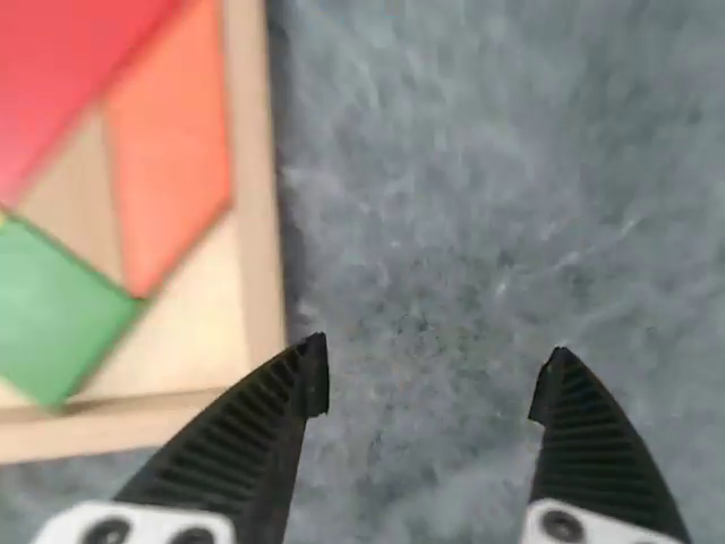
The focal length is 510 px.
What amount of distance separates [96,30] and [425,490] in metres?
0.158

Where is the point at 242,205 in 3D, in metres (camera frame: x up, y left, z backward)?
(0.016, 0.030, -0.135)

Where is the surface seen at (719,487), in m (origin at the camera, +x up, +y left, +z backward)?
(-0.077, -0.127, -0.179)

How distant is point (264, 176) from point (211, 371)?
57mm

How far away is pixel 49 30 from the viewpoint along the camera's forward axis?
0.405 feet

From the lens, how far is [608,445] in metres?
0.090

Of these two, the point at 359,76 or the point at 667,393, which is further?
the point at 667,393

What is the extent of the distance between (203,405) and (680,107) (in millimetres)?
162

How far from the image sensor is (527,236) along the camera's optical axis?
6.00 inches

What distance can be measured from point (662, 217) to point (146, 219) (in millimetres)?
149

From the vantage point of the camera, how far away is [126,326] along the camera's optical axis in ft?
0.455

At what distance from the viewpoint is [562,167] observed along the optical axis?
0.493 ft

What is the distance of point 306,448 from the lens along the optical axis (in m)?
0.155

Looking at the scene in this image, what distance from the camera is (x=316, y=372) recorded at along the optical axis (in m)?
0.121

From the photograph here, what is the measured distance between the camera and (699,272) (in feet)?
0.533

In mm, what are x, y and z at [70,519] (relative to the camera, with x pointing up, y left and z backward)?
(-35, 40, -71)

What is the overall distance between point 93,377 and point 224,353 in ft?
0.117

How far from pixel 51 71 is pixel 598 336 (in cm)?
16.8

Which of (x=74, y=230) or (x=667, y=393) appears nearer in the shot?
(x=74, y=230)

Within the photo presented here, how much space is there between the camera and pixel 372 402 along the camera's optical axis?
0.510 ft

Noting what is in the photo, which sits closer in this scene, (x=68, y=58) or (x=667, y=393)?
(x=68, y=58)
